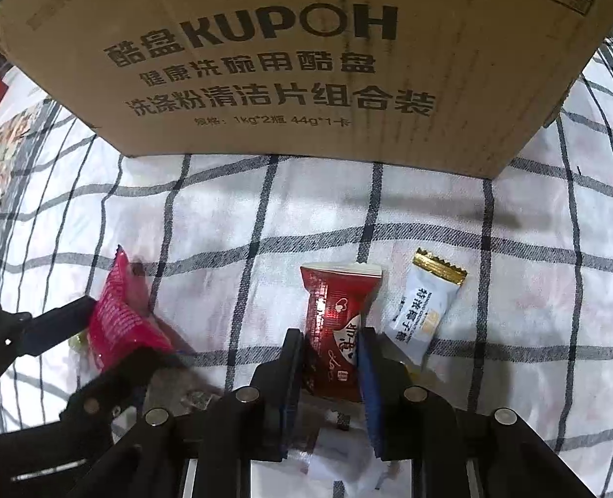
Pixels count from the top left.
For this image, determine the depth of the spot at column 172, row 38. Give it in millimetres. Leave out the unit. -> 76
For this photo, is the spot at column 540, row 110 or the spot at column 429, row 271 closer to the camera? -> spot at column 540, row 110
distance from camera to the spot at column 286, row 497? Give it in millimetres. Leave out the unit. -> 117
